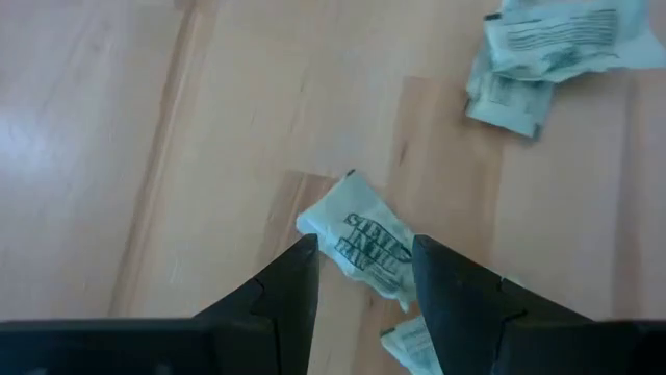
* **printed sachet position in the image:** (x=364, y=240)
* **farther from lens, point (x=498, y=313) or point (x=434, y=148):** point (x=434, y=148)
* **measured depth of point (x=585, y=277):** 12.0 cm
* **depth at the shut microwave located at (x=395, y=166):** not found
